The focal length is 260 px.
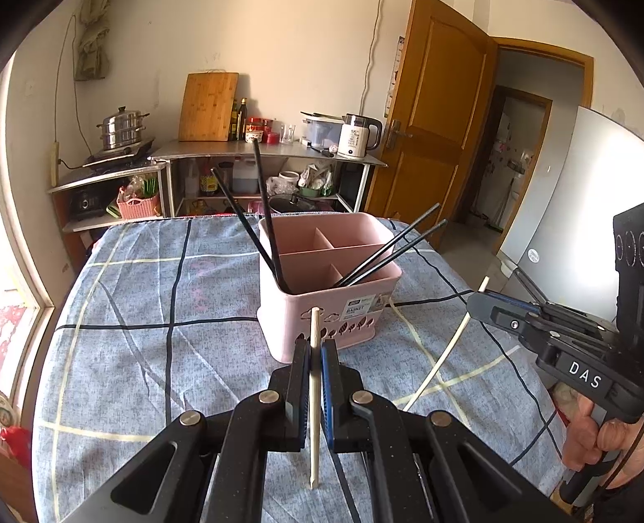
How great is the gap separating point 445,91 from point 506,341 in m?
1.516

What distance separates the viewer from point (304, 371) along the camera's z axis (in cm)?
9.1

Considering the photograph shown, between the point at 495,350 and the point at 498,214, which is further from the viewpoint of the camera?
the point at 498,214

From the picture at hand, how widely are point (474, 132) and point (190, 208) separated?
1981 mm

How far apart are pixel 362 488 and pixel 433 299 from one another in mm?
339

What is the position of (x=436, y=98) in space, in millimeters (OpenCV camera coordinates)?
(692, -1003, 1197)

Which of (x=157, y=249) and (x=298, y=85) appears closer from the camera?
(x=157, y=249)

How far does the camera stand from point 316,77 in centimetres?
128.6

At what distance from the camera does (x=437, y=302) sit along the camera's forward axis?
42.2cm

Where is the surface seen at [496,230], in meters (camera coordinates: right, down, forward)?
(2.708, -0.528, 3.264)

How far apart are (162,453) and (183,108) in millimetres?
1616

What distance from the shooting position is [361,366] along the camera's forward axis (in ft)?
0.954

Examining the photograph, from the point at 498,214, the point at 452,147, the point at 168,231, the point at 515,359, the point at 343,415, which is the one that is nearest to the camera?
the point at 343,415

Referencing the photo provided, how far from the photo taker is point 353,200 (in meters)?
1.481

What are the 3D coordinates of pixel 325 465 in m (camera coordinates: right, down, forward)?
(0.004, 0.194, 0.185)

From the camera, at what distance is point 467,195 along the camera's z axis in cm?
281.6

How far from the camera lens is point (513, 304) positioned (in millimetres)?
128

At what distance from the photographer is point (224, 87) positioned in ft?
3.682

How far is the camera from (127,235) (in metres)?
0.423

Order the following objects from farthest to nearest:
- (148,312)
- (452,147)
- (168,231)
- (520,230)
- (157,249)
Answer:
(520,230), (452,147), (168,231), (157,249), (148,312)

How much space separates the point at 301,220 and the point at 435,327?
26.2 centimetres

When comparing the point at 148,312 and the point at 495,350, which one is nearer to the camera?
the point at 148,312

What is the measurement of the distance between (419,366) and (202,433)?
30.6 centimetres
